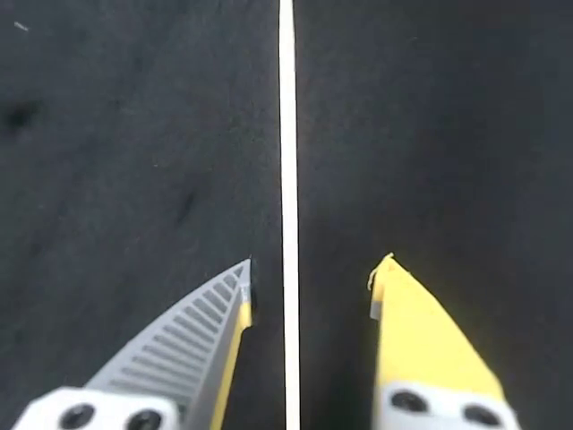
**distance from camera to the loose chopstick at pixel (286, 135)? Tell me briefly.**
The camera is 159 millimetres from the loose chopstick at pixel (286, 135).

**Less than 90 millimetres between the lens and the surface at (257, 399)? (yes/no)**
No

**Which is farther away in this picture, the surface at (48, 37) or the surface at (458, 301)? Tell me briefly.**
The surface at (458, 301) sits farther back.

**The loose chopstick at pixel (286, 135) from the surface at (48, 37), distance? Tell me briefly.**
~90 millimetres

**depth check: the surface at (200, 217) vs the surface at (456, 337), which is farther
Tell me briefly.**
The farther one is the surface at (200, 217).

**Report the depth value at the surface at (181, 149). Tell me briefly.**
It's about 152 millimetres away.

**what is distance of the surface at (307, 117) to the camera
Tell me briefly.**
Close to 160 millimetres.

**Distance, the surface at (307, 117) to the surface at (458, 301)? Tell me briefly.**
Somewhere around 104 millimetres.

